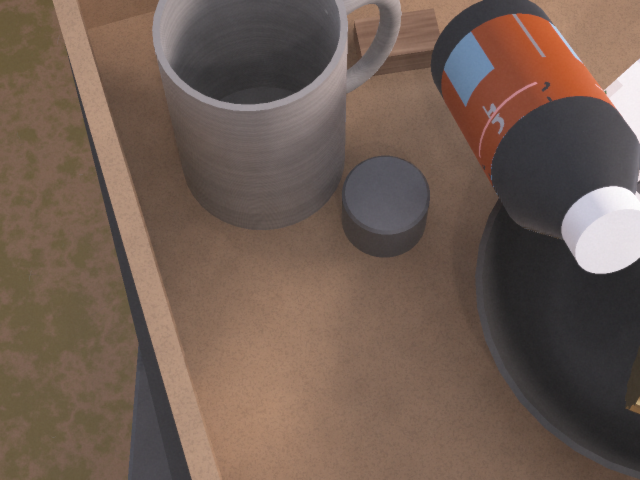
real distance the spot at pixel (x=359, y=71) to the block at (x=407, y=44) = 0.039 m.
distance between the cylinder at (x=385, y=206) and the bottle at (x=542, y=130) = 0.126 m.
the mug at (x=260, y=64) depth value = 0.607 m.
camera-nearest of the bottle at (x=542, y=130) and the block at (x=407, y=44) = The bottle.
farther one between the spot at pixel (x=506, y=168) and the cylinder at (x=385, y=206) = The cylinder at (x=385, y=206).
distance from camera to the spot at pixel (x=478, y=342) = 0.574 m.
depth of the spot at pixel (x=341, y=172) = 0.604 m.
